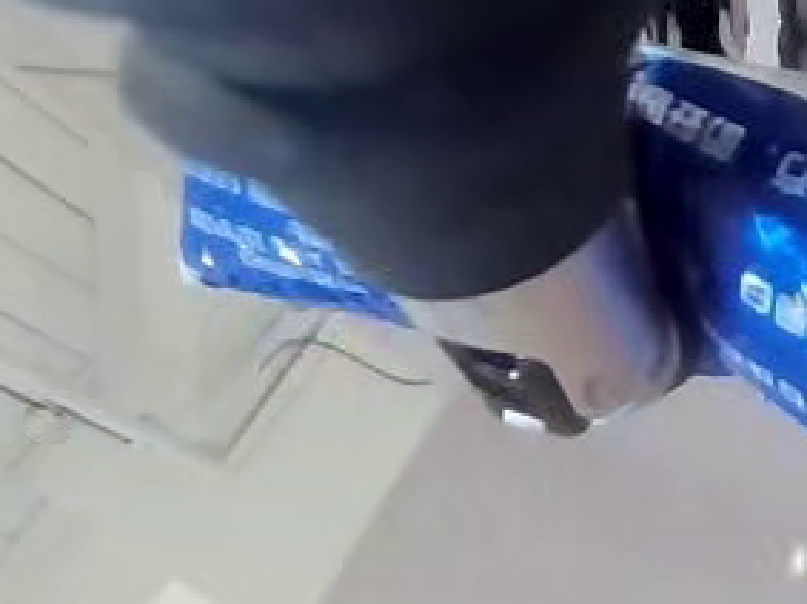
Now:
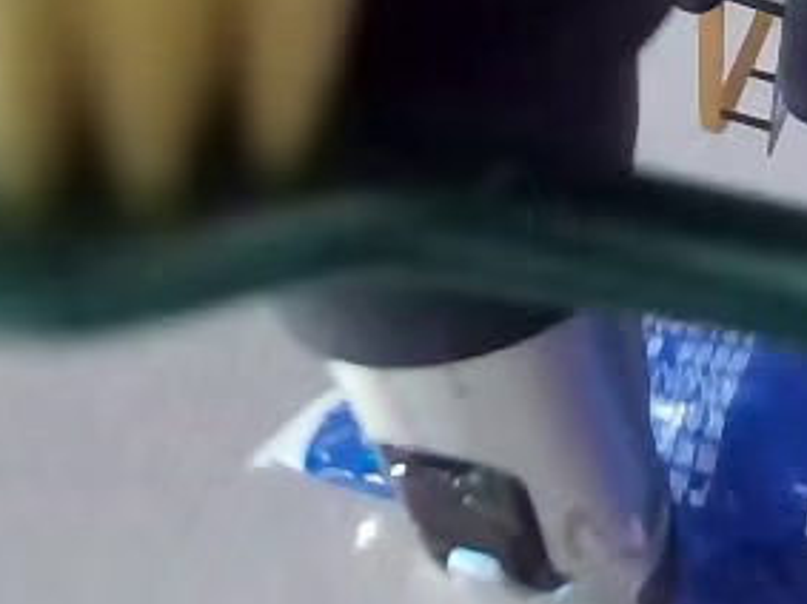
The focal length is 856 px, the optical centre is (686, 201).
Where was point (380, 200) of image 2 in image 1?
moved
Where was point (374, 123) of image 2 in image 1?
moved
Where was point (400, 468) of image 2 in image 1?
on the gripper
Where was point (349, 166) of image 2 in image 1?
moved
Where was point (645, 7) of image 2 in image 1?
on the gripper
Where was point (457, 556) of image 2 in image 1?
on the gripper
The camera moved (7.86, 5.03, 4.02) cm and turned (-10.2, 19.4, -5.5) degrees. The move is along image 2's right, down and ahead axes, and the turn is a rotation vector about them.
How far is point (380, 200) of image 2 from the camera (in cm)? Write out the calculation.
In image 1: it moved, so can't triangulate
Estimated depth ≈ 6.3 cm
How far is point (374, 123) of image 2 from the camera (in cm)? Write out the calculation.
In image 1: it moved, so can't triangulate
Estimated depth ≈ 6.0 cm
